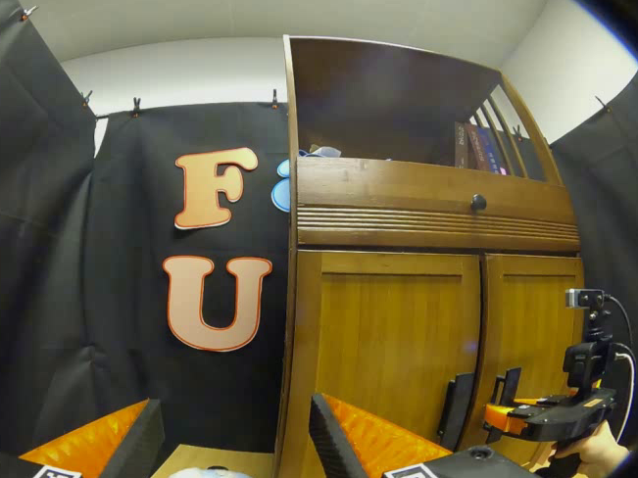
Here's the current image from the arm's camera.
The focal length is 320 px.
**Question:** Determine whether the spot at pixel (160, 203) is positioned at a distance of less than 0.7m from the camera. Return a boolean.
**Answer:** False

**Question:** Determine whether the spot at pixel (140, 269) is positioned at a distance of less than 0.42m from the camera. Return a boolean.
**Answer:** False

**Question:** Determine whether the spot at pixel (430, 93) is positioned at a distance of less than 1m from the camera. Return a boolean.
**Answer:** True

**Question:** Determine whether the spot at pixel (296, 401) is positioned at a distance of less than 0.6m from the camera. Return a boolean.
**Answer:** True

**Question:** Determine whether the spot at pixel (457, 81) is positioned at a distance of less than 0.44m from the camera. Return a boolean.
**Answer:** False

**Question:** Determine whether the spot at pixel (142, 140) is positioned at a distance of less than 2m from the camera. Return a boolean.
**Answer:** True

